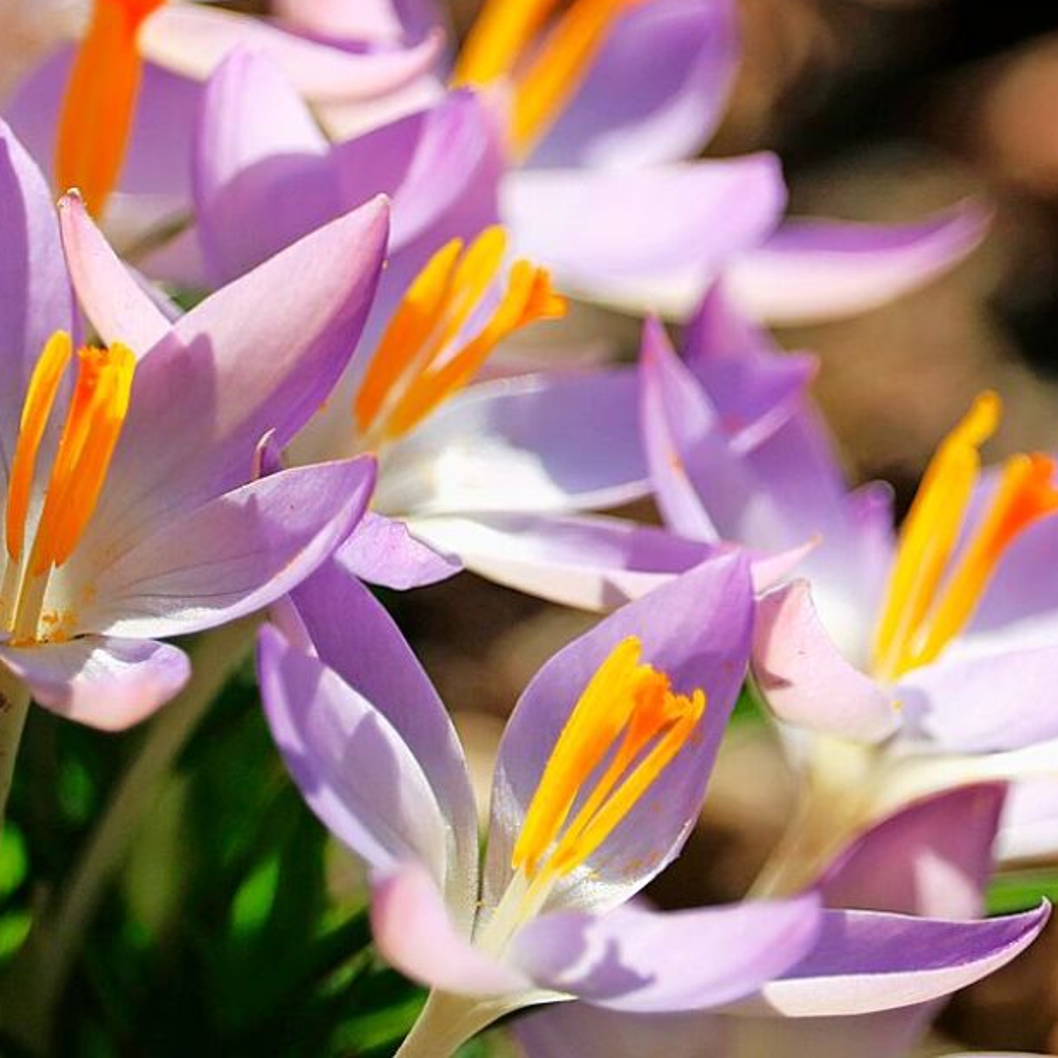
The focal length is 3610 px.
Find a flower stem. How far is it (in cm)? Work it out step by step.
Pixel: (116, 838)
Opposite edges: (11, 1029), (233, 622)
Size in pixels = √((233 - 11)² + (1029 - 622)²) = 464 px
Real size ≈ 2.2 cm
Distance from the camera = focal length · real size / size in pixels = 3610 · 2.2 / 464 = 17.1 cm
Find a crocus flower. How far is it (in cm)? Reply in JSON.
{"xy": [983, 629], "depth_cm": 18.9}
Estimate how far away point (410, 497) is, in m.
0.174
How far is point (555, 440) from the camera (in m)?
0.180
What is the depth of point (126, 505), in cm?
15.9
